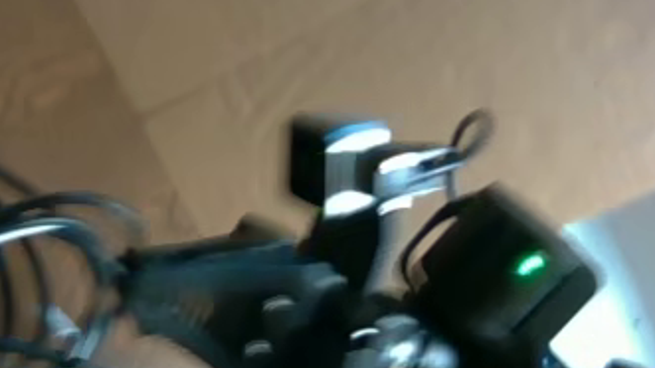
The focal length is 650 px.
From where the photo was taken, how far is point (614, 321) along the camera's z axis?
3484 mm

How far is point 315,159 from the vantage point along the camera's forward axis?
28.8 cm

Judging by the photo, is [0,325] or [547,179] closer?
[0,325]

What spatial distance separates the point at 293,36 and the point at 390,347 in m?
0.64

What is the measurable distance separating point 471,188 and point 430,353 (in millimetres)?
639

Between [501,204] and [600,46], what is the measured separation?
0.65 m

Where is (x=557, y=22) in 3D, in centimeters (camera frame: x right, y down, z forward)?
(28.4, -20.5, 87.2)

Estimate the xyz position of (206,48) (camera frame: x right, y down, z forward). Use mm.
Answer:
(-169, -187, 875)

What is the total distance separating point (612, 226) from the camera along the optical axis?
3.36 metres

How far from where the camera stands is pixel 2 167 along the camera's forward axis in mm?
525

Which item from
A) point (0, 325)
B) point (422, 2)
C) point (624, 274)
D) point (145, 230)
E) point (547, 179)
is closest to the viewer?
point (0, 325)

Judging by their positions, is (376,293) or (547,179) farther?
(547,179)

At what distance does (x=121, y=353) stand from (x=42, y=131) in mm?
239

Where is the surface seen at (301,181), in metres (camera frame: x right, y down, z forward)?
(-0.013, -0.001, 0.301)

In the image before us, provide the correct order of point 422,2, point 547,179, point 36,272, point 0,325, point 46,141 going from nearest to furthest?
point 0,325 < point 36,272 < point 46,141 < point 422,2 < point 547,179

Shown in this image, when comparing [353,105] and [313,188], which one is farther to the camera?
[353,105]

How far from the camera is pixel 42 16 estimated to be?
0.74 m

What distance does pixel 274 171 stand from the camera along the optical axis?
0.93 meters

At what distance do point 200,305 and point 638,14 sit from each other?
79.0 centimetres

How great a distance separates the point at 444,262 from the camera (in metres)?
0.33

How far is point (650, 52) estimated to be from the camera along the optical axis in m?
0.89

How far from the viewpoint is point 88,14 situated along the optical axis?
0.86 metres

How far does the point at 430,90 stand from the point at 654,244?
9.486 feet
